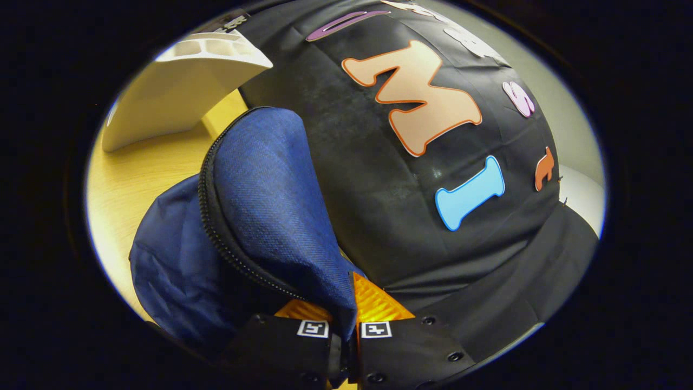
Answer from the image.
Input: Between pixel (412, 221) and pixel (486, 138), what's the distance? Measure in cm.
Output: 40.0 centimetres
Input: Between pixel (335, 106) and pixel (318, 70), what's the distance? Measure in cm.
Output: 15.7 centimetres
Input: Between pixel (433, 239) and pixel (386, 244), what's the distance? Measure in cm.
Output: 15.5 centimetres
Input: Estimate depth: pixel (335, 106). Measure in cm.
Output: 39.7 centimetres
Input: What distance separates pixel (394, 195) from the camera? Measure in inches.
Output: 17.8 inches
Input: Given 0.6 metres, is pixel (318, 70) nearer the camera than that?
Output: yes
